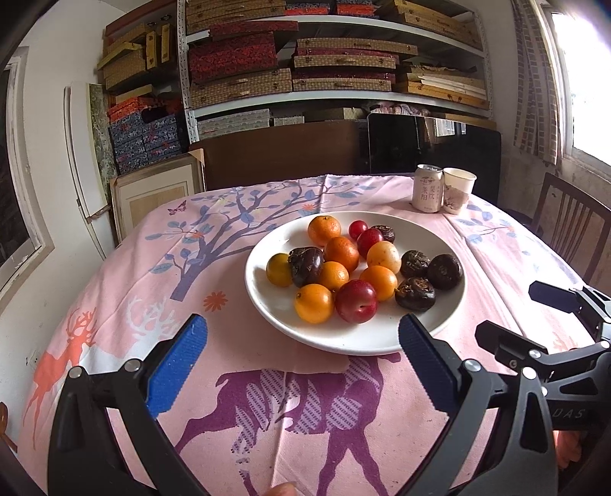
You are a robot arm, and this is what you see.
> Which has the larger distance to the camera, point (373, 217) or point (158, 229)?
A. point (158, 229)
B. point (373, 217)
A.
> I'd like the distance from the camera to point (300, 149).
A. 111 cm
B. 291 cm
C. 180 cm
A.
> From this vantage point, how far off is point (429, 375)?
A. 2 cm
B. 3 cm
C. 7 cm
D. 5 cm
C.
